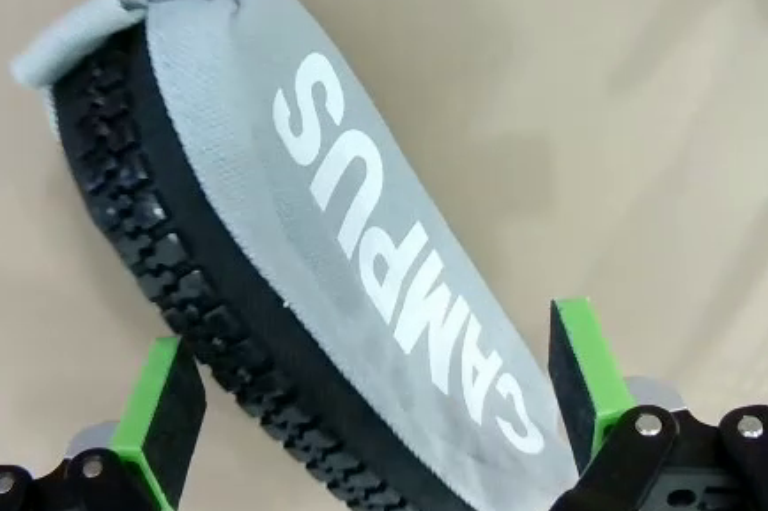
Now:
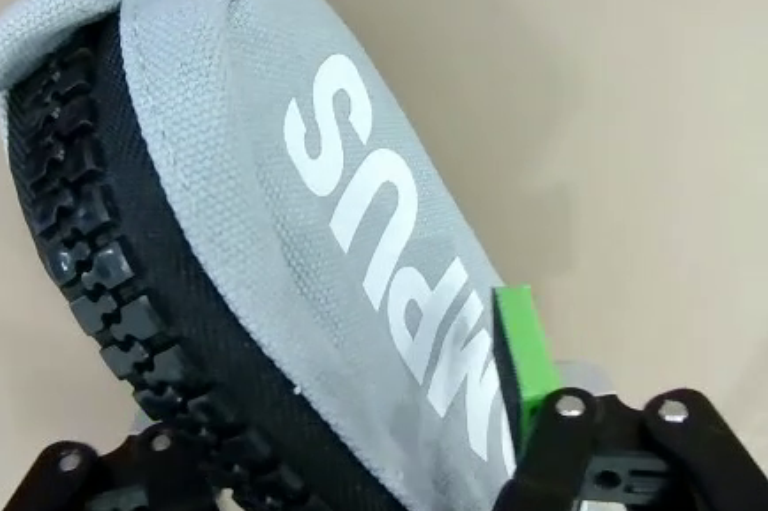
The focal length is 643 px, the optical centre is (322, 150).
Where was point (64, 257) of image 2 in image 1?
[110, 207]
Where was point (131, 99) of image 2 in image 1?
[159, 89]
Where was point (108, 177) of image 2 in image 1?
[144, 147]
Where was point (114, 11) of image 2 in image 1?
[141, 22]
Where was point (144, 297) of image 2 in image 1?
[172, 235]
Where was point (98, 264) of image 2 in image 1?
[137, 211]
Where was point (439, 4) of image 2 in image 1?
[397, 6]
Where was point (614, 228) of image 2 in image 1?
[554, 194]
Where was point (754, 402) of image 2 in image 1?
[698, 356]
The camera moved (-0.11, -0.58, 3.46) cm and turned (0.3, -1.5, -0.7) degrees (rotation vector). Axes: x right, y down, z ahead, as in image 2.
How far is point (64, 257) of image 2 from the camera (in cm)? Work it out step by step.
In image 1: (110, 207)
Lens distortion: too large to triangulate
Depth by eye ≈ 9.0 cm
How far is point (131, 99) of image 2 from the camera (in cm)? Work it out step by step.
In image 1: (159, 89)
Lens distortion: small
With the camera's turn undone = (159, 89) rotated by (-0.3, 1.5, 0.7) degrees = (178, 91)
Disparity in x = 178 - 131 = 47 px
Pixels from centre = 178 - 322 = -144 px
Depth = (focal length * move right - pixels from centre * move ahead) / disparity = (643 * (-0.11) - (-144) * 3.46) / 47 = (-70.73 - (-498.24)) / 47 = 427.51 / 47 = 9.1 cm
